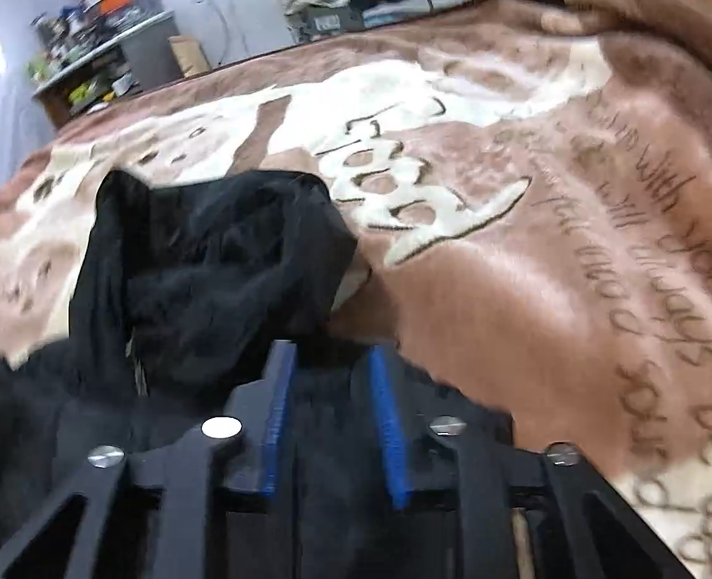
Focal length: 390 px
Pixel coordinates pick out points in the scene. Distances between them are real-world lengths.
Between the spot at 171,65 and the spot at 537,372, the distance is 1864 millimeters.
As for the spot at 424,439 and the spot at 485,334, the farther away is the spot at 485,334.
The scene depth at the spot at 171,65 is 1414 millimeters.
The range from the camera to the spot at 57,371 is 287 millimeters.
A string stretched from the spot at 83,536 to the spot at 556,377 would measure 250 millimeters.
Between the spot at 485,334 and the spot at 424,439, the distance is 196 millimeters.
